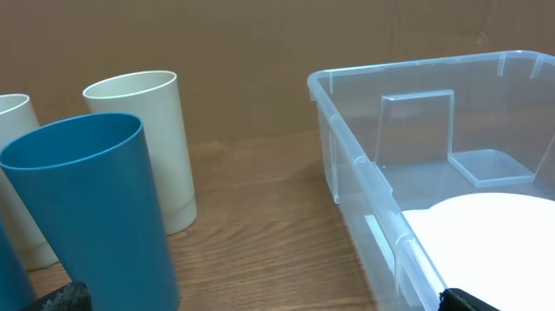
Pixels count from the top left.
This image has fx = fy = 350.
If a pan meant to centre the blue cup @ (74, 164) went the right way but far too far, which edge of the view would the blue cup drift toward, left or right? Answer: Right
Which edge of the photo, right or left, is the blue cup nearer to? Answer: Left
